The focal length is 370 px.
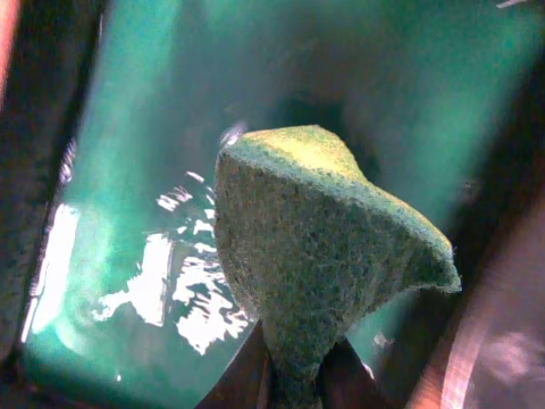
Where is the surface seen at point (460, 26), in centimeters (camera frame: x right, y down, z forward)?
(8.0, -7.5, 15.0)

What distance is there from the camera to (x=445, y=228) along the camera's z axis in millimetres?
169

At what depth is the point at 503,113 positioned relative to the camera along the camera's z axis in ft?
0.51

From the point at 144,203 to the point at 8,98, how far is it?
0.214ft

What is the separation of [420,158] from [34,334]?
21.0 centimetres

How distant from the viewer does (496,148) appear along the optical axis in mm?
159

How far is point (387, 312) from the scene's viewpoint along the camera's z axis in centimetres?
18.1

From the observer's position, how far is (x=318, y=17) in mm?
153

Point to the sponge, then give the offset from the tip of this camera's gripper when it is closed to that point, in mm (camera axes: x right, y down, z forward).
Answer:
(316,250), offset (3, -25, -27)

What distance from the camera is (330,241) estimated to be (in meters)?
0.07

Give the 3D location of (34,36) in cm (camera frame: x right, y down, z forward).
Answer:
(-8.5, -6.0, 13.6)

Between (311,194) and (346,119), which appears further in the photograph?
(346,119)

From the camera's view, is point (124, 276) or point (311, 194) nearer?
point (311, 194)

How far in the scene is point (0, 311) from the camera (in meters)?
0.17

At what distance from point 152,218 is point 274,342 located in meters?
0.12

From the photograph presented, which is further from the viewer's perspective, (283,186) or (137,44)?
(137,44)

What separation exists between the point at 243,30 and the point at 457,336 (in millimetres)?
178

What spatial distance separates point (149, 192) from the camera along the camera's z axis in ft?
0.58
